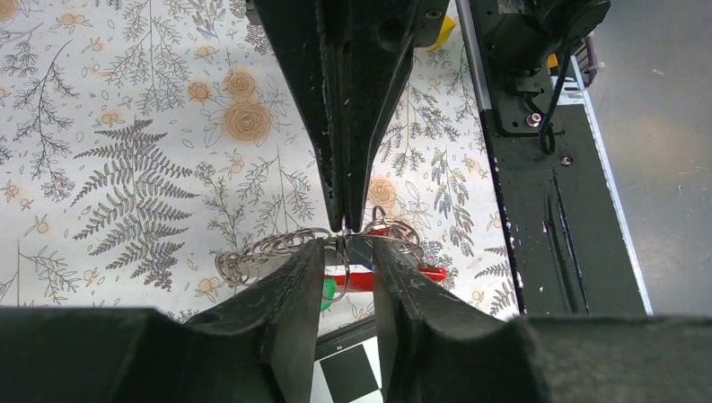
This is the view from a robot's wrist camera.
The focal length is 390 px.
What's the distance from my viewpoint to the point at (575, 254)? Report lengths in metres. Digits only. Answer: 0.368
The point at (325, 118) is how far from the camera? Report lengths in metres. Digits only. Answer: 0.121
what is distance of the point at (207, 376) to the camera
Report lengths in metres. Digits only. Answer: 0.045
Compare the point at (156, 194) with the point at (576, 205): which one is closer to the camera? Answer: point at (156, 194)
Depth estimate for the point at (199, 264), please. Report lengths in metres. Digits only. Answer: 0.318
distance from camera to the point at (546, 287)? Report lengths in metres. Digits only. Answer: 0.357
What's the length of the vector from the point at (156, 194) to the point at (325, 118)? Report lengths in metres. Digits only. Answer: 0.265
